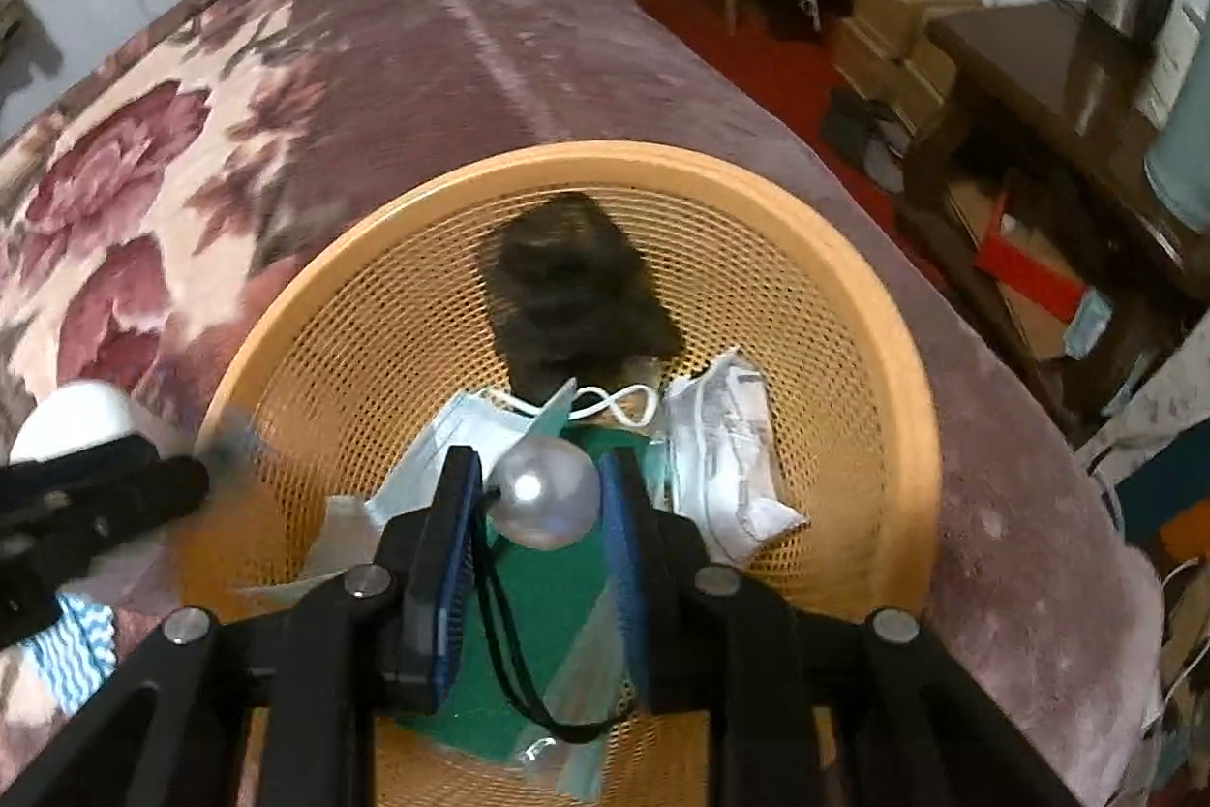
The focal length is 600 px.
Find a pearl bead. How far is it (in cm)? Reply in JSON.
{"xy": [546, 481], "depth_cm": 11.3}
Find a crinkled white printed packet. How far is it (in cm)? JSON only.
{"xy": [725, 447], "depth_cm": 21.1}
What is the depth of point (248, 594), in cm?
20.8
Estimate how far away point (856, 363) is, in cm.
16.4
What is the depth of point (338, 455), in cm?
28.0
